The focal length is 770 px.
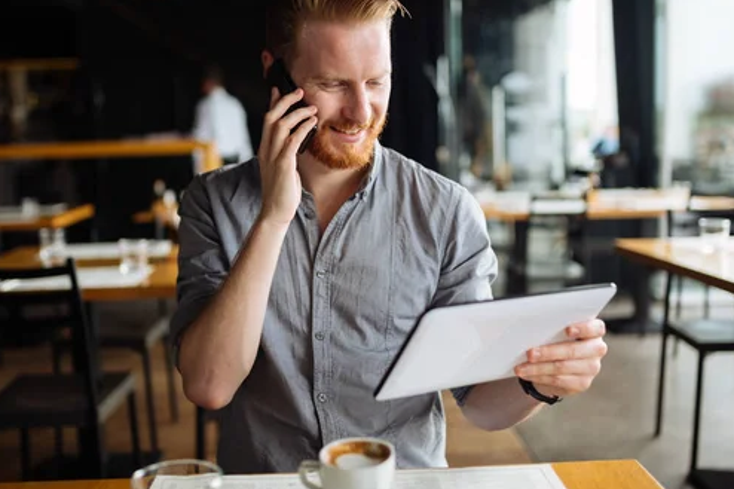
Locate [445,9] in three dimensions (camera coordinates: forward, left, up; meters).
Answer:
(7.08, -0.71, 2.15)

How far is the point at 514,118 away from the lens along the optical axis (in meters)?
7.54

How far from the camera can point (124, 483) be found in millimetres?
1078

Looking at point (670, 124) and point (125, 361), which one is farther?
point (670, 124)

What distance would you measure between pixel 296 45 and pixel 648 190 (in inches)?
196

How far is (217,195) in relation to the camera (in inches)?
57.6

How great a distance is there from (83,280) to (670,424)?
8.62ft

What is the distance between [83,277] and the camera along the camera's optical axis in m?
2.76

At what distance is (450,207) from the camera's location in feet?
4.83

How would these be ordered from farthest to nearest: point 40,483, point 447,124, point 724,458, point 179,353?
point 447,124 → point 724,458 → point 179,353 → point 40,483

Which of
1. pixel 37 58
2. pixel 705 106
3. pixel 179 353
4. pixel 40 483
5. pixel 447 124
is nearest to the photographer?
pixel 40 483

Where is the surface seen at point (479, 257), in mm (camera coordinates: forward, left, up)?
(1463, -210, -25)

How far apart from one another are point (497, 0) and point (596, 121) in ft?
4.86

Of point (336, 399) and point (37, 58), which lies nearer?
point (336, 399)

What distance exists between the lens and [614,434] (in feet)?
11.3

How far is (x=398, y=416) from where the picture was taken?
1385mm

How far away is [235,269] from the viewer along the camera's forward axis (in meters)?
1.24

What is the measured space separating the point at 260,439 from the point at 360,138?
0.56 m

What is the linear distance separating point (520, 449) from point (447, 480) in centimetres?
233

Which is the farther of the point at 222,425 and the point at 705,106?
the point at 705,106

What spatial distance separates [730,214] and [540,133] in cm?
372

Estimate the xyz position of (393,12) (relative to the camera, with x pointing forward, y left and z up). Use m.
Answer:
(1.38, -0.05, 0.41)

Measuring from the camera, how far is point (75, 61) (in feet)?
34.4
